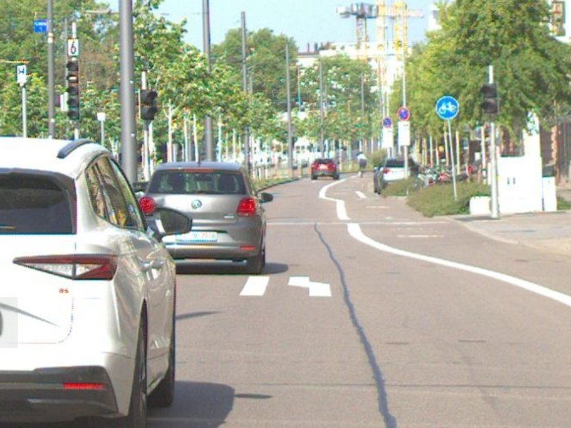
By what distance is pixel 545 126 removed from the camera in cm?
7891

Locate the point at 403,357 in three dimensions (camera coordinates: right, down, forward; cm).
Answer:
(88, 107, 2183)

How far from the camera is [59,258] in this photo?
13.3 meters

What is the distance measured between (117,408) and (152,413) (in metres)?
0.56

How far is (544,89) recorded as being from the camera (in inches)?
3049

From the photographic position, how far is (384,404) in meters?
17.9

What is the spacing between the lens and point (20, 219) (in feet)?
44.0

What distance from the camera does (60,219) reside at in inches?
525

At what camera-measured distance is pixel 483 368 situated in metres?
20.9

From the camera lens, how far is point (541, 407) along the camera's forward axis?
18.0 metres

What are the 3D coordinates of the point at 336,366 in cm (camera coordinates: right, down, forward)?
(37, 109, 2102)

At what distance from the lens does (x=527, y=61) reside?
3039 inches

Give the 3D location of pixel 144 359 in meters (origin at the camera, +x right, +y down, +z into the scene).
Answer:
(-0.66, 0.68, 13.61)
